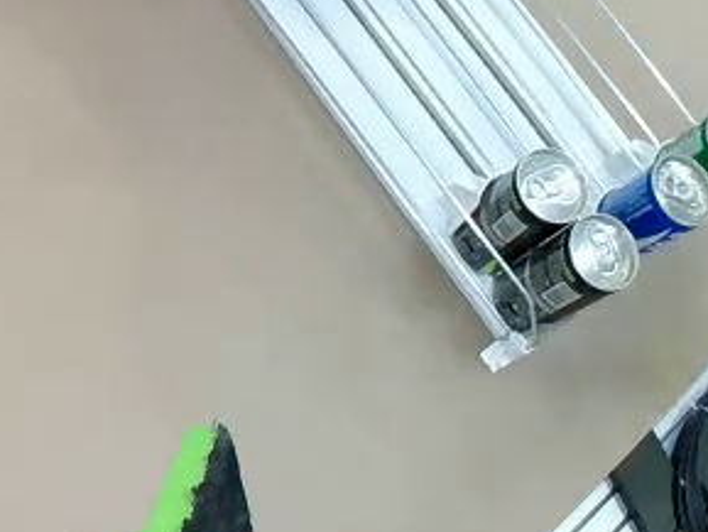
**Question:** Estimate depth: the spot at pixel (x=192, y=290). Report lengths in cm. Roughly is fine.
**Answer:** about 59 cm

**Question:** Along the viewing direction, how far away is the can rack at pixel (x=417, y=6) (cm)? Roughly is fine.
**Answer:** about 71 cm

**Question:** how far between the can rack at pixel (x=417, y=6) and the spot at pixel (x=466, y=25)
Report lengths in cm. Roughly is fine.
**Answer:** about 4 cm

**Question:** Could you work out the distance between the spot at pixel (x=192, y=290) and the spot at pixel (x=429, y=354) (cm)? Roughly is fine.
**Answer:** about 17 cm

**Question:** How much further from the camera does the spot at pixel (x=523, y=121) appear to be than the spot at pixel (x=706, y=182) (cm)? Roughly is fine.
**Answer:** about 14 cm

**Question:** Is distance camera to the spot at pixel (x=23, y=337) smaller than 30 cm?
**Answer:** nope

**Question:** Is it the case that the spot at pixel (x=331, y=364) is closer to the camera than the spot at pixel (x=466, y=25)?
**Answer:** yep

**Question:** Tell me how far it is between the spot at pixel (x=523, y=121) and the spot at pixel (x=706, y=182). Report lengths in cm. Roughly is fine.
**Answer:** about 18 cm

